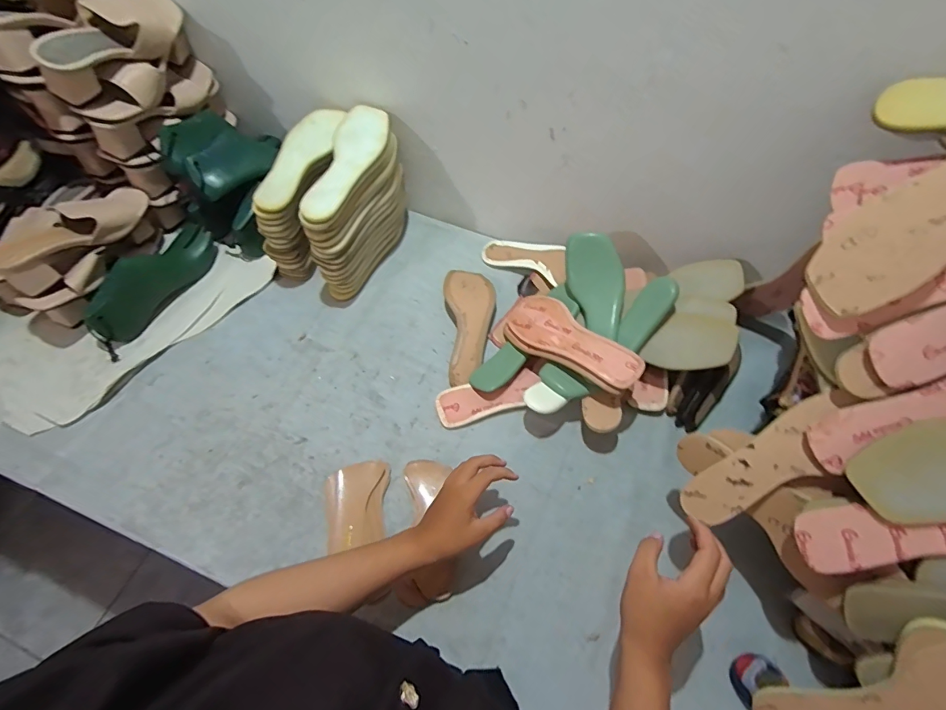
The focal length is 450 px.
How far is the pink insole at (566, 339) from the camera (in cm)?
67.3
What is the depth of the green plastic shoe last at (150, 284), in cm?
73.7
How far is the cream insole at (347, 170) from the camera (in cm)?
66.7
